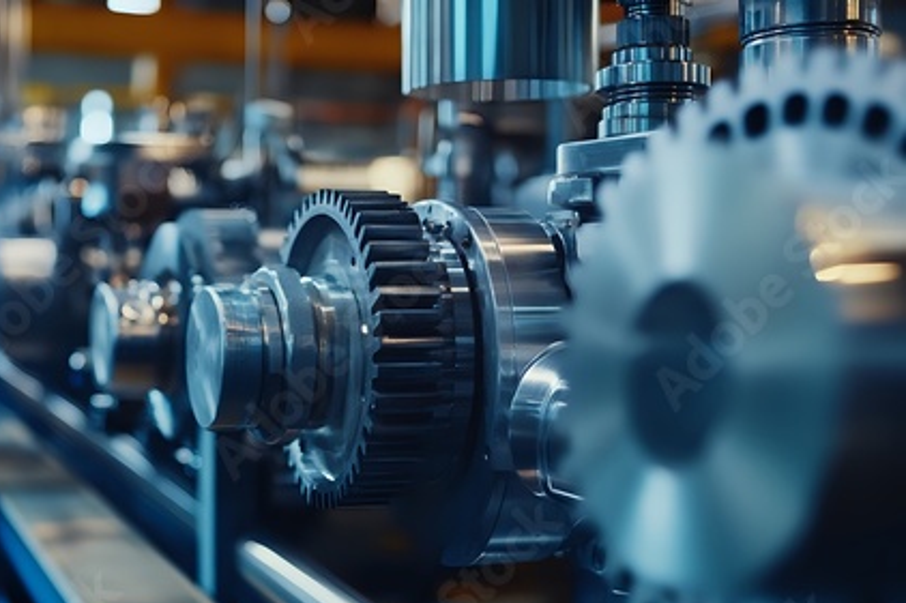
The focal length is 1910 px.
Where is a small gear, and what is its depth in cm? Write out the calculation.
Position in the image: (389, 342)
Endpoints: (378, 192), (387, 498)
Apparent span = sqrt((387 - 378)^2 + (498 - 192)^2) = 306 px
Actual span: about 20.0 cm
Distance = focal length * actual span / apparent span = 1910 * 20.0 / 306 = 124.8 cm
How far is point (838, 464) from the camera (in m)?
0.87
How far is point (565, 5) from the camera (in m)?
1.28
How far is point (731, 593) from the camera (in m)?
0.91
